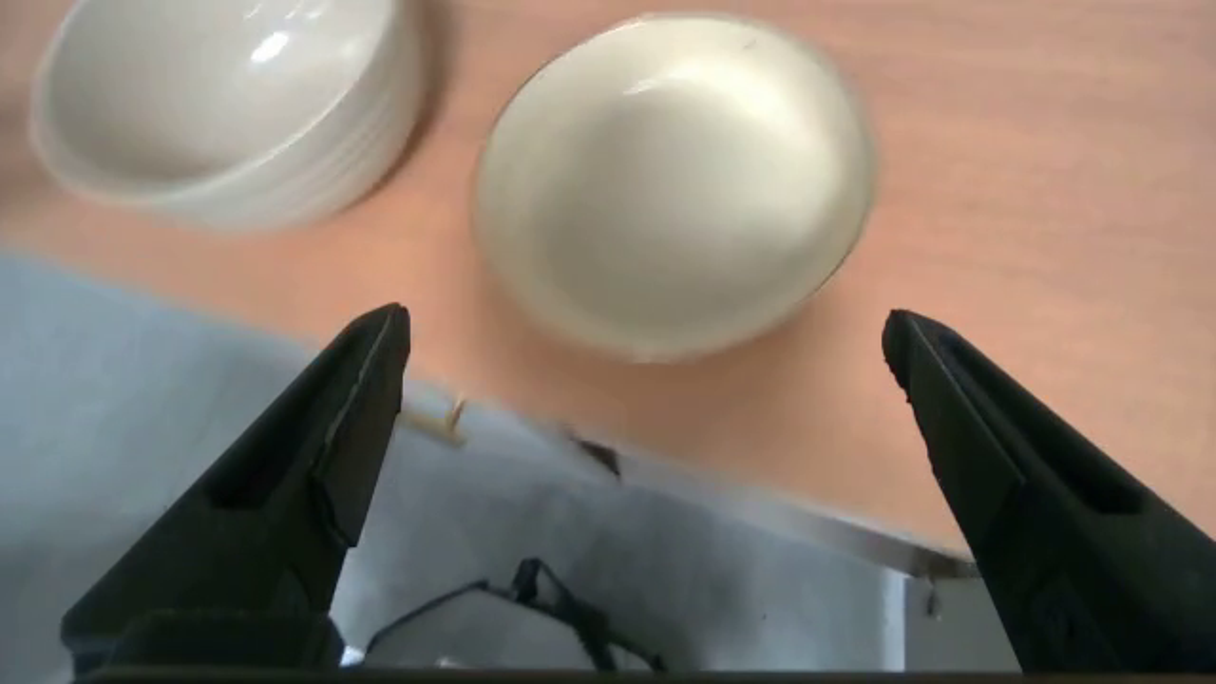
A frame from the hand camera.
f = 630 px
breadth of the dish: 0.149m.
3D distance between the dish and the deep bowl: 0.201m.
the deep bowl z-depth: 0.268m.
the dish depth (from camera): 0.253m.
